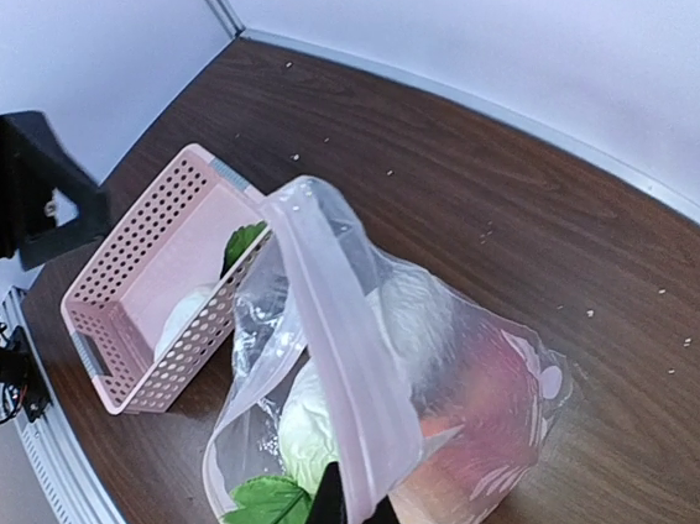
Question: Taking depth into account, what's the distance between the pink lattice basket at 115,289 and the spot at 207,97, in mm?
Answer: 375 millimetres

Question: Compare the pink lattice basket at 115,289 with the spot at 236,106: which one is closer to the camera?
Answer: The pink lattice basket at 115,289 is nearer.

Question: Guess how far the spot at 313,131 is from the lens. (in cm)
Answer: 56.3 centimetres.

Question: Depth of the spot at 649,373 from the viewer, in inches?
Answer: Approximately 12.7 inches.

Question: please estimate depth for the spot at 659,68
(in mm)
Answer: I'd estimate 285 millimetres.

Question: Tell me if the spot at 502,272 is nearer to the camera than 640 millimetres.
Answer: Yes.

